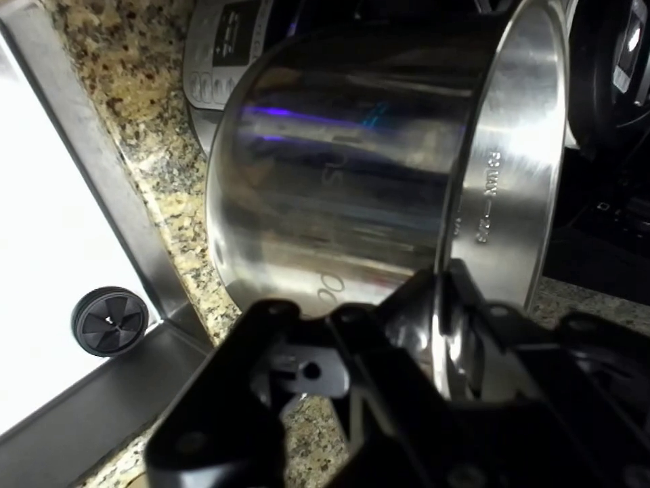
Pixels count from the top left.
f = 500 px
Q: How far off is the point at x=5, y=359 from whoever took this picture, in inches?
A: 21.9 in
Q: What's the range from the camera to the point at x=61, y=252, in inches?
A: 22.4 in
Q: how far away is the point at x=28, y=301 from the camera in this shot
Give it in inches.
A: 22.0 in
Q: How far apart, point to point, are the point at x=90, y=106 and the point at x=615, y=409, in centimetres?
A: 43.9 cm
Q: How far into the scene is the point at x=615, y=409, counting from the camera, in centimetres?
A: 8.4 cm
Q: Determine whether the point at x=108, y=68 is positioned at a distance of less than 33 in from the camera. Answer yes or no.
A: Yes
